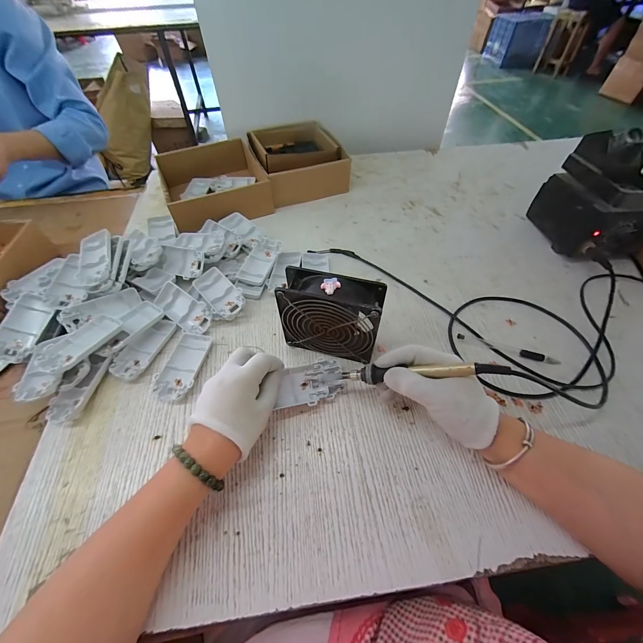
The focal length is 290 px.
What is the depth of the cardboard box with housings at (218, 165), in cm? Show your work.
Edge pixels: (165, 197), (267, 174)
Physical size ≈ 21.1 cm
Size in the image = sqrt((267 - 165)^2 + (197 - 174)^2) = 105 px
Depth = focal length * physical size / size in the image = 290 * 21.1 / 105 = 58.3 cm
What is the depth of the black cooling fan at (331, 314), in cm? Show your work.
Edge pixels: (274, 292), (381, 316)
Physical size ≈ 13.7 cm
Size in the image = sqrt((381 - 274)^2 + (316 - 292)^2) = 110 px
Depth = focal length * physical size / size in the image = 290 * 13.7 / 110 = 36.1 cm
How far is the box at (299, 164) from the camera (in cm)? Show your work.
Edge pixels: (264, 170), (346, 152)
Physical size ≈ 18.7 cm
Size in the image = sqrt((346 - 264)^2 + (170 - 152)^2) = 84 px
Depth = focal length * physical size / size in the image = 290 * 18.7 / 84 = 64.6 cm
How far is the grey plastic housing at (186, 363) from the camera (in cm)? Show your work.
Edge pixels: (204, 335), (162, 400)
Physical size ≈ 10.8 cm
Size in the image = sqrt((204 - 162)^2 + (400 - 335)^2) = 77 px
Depth = focal length * physical size / size in the image = 290 * 10.8 / 77 = 40.7 cm
